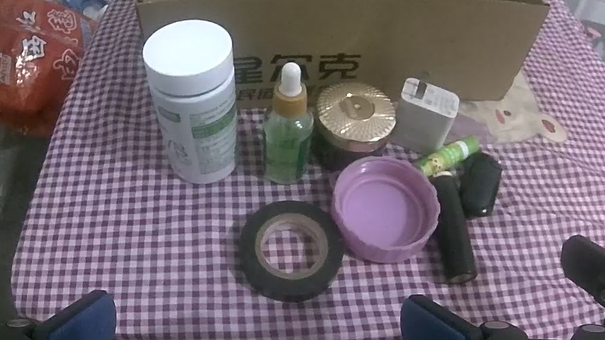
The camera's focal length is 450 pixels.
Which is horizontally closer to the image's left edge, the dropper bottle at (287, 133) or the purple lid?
The dropper bottle.
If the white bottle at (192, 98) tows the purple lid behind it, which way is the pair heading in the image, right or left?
Left.
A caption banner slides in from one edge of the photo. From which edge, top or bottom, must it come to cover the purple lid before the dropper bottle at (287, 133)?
Bottom.
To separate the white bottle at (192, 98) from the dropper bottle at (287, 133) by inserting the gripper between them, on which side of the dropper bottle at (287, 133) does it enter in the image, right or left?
Left.
